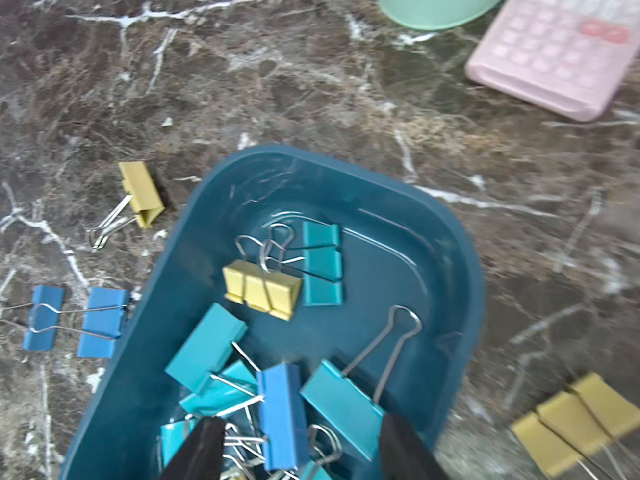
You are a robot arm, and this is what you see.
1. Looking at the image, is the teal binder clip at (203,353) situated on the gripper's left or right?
I'm going with left.
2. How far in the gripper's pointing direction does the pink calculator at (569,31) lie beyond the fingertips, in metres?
Roughly 0.178 m.
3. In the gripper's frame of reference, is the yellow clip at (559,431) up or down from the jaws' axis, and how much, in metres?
The up/down offset of the yellow clip at (559,431) from the tool axis, in the gripper frame, is 0.063 m down.
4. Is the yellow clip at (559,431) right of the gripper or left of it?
Pretty sure it's right.
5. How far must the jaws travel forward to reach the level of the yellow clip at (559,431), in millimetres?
48 mm more.
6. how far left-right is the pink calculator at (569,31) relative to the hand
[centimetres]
Around 16.8 cm to the right.
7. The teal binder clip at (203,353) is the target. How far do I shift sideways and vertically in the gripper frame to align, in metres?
The gripper should go 0.062 m to the left and 0.065 m down.
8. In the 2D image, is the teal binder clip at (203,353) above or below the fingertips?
The teal binder clip at (203,353) appears above the fingertips in the 2D image.
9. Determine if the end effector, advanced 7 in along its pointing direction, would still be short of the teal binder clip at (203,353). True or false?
false
